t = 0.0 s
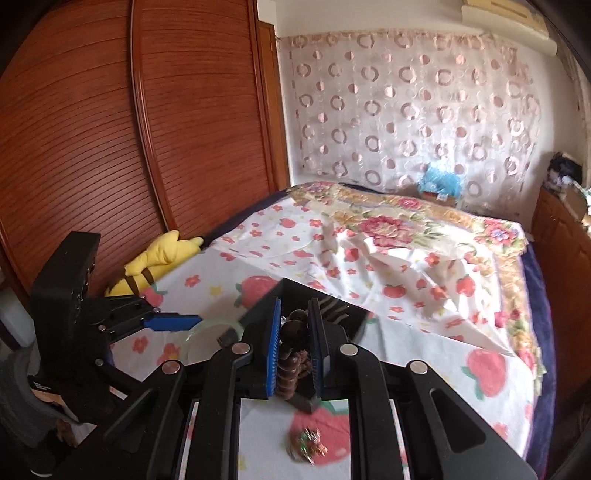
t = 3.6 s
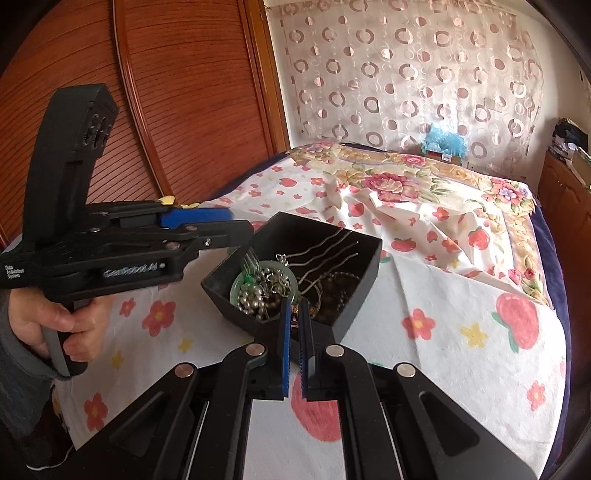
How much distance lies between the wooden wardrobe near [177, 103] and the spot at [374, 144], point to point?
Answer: My estimate is 1646 mm.
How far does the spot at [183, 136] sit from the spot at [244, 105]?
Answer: 407 mm or so.
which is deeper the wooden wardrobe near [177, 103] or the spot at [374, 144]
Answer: The more distant is the spot at [374, 144].
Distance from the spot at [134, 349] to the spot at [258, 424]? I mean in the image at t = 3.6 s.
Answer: Approximately 179 mm.
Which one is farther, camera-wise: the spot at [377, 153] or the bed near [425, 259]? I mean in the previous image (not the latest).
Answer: Farther: the spot at [377, 153]
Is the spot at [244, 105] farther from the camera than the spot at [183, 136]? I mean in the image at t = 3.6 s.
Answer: Yes
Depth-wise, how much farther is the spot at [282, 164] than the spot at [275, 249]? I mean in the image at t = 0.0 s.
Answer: Looks like 1334 mm.
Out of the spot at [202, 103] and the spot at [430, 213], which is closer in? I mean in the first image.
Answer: Should be the spot at [202, 103].
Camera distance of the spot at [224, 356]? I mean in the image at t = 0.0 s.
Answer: That's 71 mm.
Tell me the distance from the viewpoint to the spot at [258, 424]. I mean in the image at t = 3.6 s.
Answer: Looks like 146 mm.
